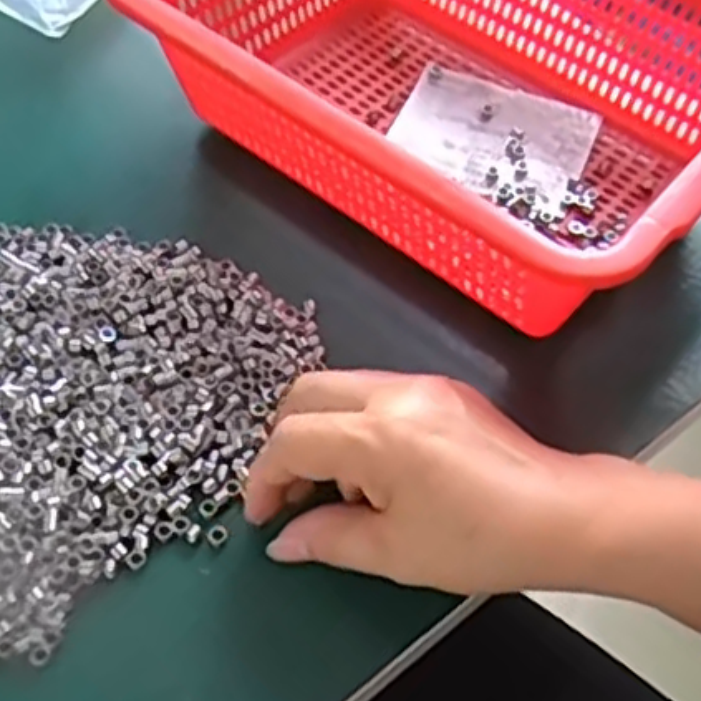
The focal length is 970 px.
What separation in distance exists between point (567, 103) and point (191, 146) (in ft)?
0.727

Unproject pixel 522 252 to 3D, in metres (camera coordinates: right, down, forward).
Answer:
(0.067, -0.038, 0.374)

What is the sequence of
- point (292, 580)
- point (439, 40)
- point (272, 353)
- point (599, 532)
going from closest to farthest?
point (599, 532), point (292, 580), point (272, 353), point (439, 40)

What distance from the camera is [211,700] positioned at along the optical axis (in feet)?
1.221

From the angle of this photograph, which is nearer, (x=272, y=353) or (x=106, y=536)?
(x=106, y=536)

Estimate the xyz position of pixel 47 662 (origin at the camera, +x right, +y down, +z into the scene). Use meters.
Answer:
(-0.113, 0.116, 0.374)

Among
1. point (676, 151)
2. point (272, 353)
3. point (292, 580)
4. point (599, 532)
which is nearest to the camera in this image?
point (599, 532)

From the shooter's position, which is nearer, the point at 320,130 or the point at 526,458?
the point at 526,458

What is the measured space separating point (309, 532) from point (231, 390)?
84 millimetres

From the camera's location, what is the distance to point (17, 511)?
40.1 cm

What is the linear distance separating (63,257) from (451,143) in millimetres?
219

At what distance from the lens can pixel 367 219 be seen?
490 mm

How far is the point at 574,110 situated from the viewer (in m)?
0.564

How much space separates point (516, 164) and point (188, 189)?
0.181m

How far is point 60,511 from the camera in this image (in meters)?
0.401

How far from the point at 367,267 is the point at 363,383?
0.412 feet

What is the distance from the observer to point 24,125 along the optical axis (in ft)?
1.820

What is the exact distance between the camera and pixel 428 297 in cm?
47.6

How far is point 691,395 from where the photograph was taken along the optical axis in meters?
0.445

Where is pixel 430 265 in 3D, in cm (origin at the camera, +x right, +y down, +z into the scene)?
(3.9, -4.2, 47.6)

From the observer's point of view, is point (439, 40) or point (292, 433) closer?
point (292, 433)

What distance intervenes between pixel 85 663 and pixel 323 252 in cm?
22.5

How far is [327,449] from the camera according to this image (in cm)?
35.6
